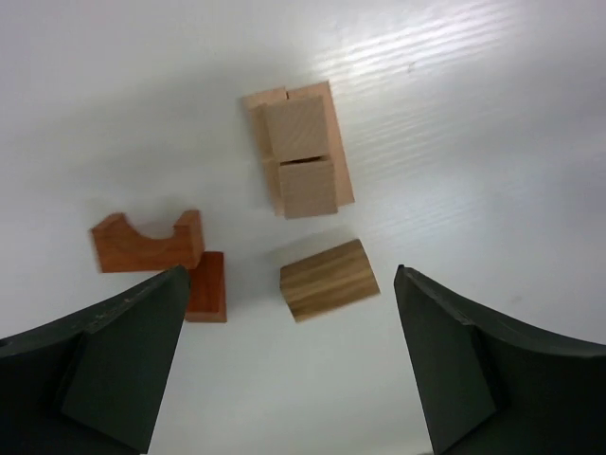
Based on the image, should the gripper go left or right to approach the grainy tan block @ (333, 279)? right
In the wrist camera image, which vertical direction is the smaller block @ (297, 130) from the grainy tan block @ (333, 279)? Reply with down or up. up
